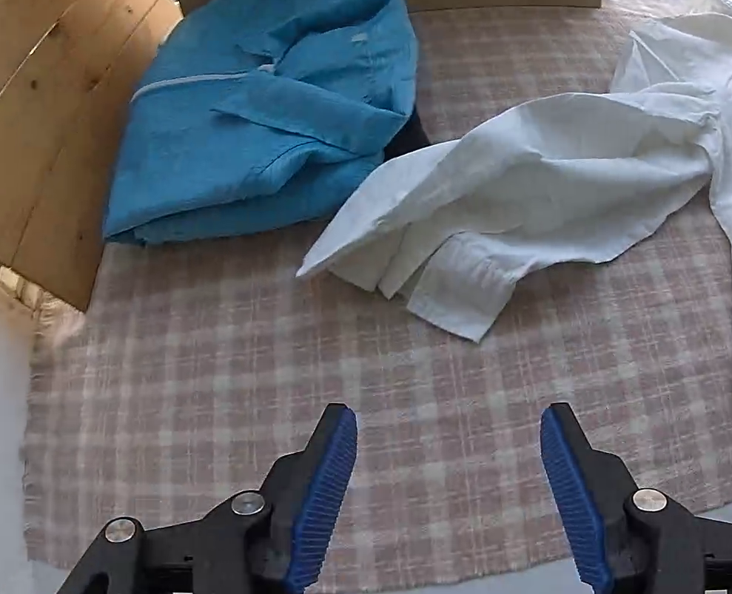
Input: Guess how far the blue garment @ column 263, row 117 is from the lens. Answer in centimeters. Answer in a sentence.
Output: Along the camera's viewing axis, the blue garment @ column 263, row 117 is 31.0 centimeters out.
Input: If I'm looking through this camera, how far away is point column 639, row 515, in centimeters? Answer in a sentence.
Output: The camera is separated from point column 639, row 515 by 6.3 centimeters.
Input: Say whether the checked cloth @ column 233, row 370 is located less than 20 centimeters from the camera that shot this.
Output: No.
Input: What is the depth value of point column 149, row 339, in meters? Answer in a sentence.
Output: Point column 149, row 339 lies at roughly 0.326 meters from the camera.
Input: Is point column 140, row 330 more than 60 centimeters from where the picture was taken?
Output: No.
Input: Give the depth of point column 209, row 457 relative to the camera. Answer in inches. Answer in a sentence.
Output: Point column 209, row 457 sits 11.0 inches from the camera.
